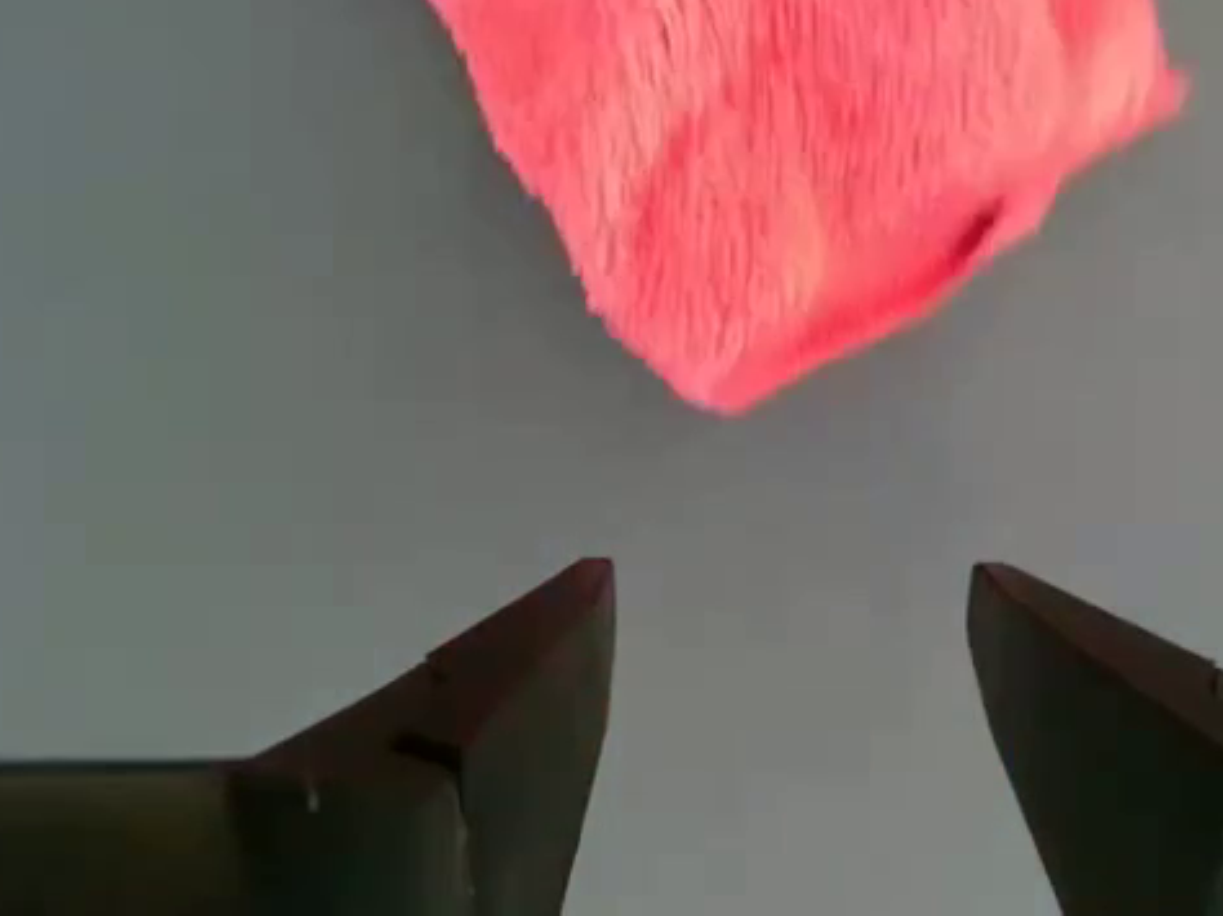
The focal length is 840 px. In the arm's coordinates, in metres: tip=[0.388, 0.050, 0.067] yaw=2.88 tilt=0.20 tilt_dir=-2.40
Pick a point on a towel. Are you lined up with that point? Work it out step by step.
Towel: at (788, 145)
Going straight down, the gripper lands at: (725, 485)
Gap right in the image ≈ 0.008 m
Gap up in the image ≈ 0.062 m
Image right, in the arm's axes = (cos(yaw), sin(yaw)) = (cos(2.88), sin(2.88)) = (-0.966, 0.259)
Image up, in the arm's axes = (-sin(yaw), cos(yaw)) = (-0.259, -0.966)
Move = gap right × image right + gap up × image up = 0.008 × (-0.966, 0.259) + 0.062 × (-0.259, -0.966) = (-0.024, -0.058) m
Target = tip + move = (0.388, 0.050) + (-0.024, -0.058) = (0.364, -0.008) m
Length of the move = √((-0.024)² + (-0.058)²) = 0.063 m
Lined up (within 0.02 m)? 0.063 ≥ 0.02, so no
